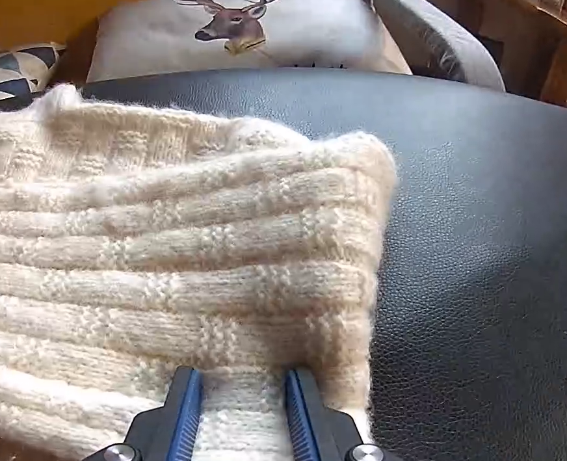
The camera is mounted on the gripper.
What's the camera depth reading for the surface at x=253, y=352? Answer in a sentence. It's about 11.6 cm away.
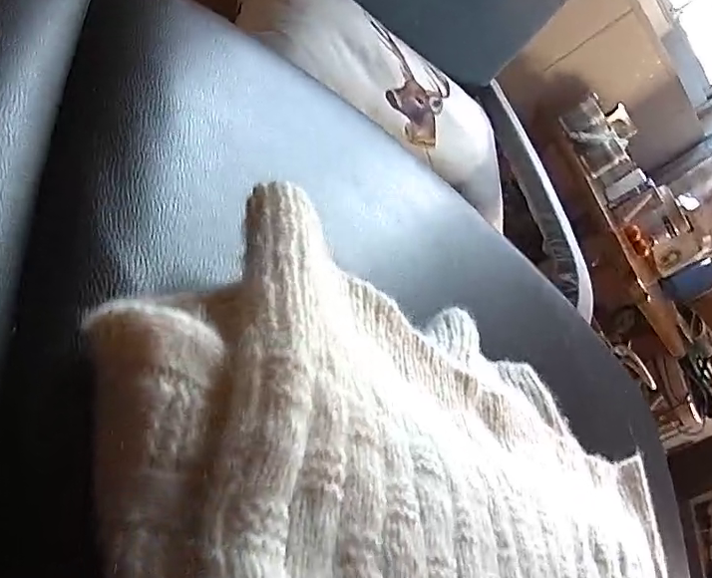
What's the camera depth reading for the surface at x=455, y=204? Answer in a sentence. It's about 47.8 cm away.
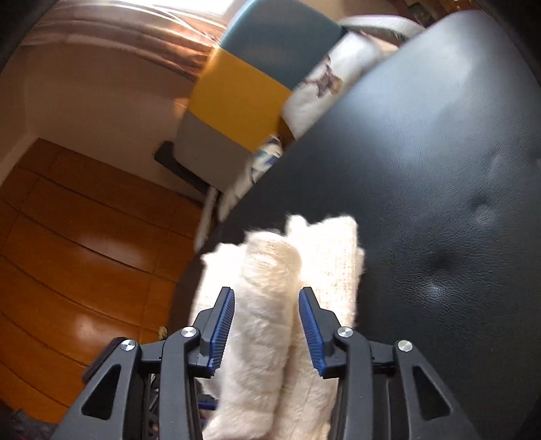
What's the camera depth reading for the surface at x=266, y=282? Answer in a sentence. It's about 12.5 cm away.
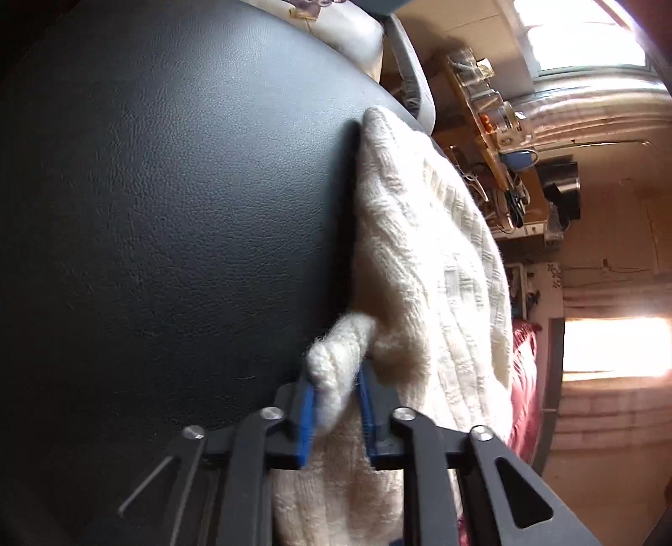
What's the camera depth reading for the surface at x=237, y=392? Answer in a sentence. It's about 10.7 cm away.
